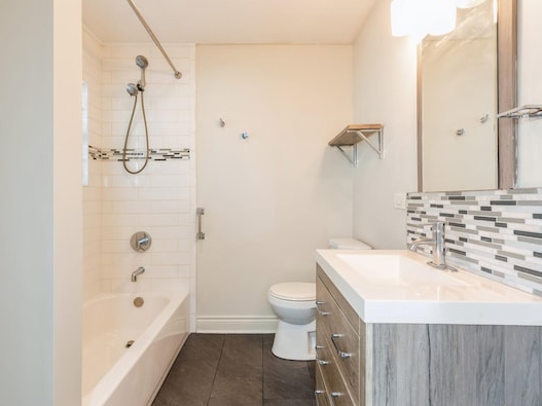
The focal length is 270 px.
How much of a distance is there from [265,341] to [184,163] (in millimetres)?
1656

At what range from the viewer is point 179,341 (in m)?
2.12

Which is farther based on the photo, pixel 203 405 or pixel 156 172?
pixel 156 172

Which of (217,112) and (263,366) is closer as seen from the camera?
(263,366)

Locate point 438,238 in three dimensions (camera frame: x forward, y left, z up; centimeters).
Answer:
(113, -67, -14)

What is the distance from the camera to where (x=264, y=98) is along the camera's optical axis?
2402 mm

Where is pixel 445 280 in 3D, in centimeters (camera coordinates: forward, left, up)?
(100, -62, -27)

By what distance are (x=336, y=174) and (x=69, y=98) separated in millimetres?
1979

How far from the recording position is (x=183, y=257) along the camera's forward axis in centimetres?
240

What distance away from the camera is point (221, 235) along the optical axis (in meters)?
2.42

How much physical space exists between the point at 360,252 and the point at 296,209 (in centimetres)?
114

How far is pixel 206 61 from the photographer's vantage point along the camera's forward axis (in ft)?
7.80

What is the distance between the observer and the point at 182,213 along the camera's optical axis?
239cm

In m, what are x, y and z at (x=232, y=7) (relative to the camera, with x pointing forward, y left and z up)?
(1.92, 0.28, 1.39)

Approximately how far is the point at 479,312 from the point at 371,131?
1397 millimetres

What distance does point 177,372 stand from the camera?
6.10 feet

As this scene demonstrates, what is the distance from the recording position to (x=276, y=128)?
241 centimetres

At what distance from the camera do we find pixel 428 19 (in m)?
1.25

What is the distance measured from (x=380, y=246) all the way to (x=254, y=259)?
41.7 inches

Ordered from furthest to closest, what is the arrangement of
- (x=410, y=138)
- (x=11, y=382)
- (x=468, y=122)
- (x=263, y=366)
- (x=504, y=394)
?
(x=263, y=366) > (x=410, y=138) > (x=468, y=122) > (x=11, y=382) > (x=504, y=394)

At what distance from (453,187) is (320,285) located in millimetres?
705

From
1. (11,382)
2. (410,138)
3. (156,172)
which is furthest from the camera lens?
(156,172)

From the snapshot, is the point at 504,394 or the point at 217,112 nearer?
the point at 504,394
